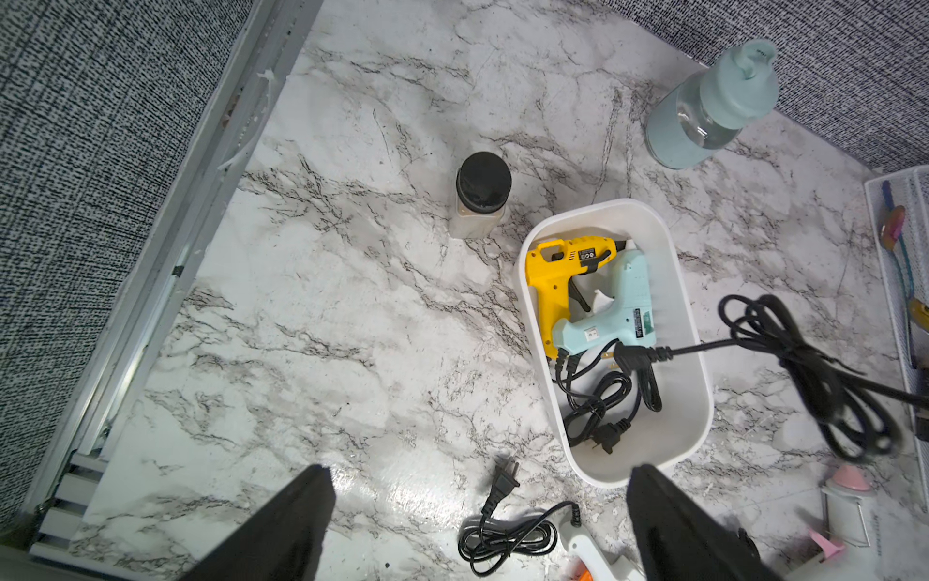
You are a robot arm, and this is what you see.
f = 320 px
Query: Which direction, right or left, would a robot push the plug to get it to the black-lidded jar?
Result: left
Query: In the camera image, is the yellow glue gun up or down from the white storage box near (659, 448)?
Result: up
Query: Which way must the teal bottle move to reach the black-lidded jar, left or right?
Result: left
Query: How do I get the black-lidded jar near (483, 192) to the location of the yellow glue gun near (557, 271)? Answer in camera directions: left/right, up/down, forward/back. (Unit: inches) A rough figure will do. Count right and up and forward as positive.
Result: [+3, -2, +3]
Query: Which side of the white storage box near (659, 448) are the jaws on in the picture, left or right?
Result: left
